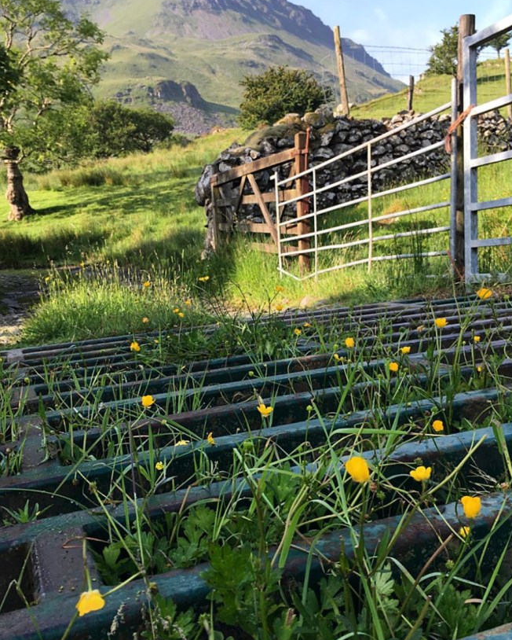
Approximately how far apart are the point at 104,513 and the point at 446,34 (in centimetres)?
5301

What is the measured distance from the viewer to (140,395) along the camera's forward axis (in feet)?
7.54

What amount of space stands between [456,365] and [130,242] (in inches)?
547

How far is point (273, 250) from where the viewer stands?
899 centimetres

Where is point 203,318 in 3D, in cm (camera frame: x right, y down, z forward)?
(-39, -1, 431)

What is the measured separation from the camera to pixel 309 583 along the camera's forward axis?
0.99 meters

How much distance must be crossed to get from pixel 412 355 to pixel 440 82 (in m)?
35.4

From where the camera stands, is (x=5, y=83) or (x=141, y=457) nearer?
(x=141, y=457)

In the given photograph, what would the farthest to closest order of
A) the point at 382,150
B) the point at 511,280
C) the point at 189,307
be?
the point at 382,150 > the point at 189,307 > the point at 511,280

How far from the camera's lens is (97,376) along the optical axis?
232cm

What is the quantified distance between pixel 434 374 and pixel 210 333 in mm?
1845

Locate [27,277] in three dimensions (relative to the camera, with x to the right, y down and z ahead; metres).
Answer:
(-5.14, -0.96, 13.01)

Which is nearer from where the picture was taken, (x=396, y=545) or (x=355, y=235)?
(x=396, y=545)

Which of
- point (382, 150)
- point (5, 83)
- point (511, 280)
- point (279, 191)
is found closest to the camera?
point (511, 280)

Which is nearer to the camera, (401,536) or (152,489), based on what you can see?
(401,536)

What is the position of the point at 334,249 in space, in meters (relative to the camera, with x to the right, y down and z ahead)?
(1.15, -1.03, 8.57)

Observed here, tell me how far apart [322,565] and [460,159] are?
466 centimetres

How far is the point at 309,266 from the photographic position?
8.35 m

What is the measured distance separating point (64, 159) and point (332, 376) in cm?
2091

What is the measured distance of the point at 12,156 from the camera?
20.1 meters

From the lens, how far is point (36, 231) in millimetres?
18269

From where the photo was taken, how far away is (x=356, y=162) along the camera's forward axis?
44.8ft

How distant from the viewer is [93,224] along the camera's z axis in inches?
711
